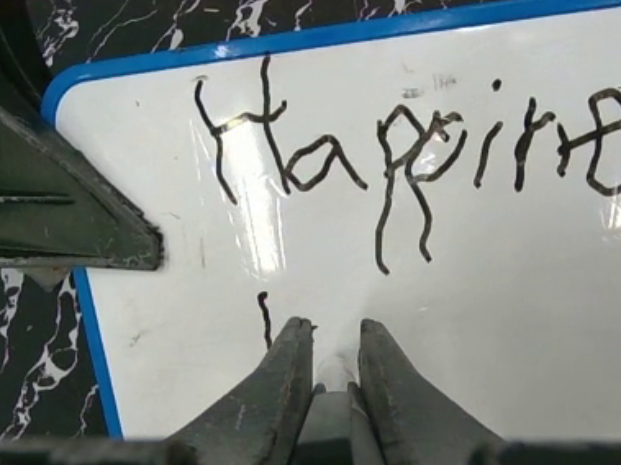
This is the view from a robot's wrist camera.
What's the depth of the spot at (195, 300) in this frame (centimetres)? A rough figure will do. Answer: 23 cm
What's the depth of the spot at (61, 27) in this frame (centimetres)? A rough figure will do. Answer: 51 cm
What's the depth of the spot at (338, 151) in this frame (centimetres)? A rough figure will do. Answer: 20 cm
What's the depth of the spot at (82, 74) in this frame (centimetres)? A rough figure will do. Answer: 22 cm
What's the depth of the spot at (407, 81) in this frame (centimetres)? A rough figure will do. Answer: 19 cm
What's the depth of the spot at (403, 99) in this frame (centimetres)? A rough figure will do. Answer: 19 cm
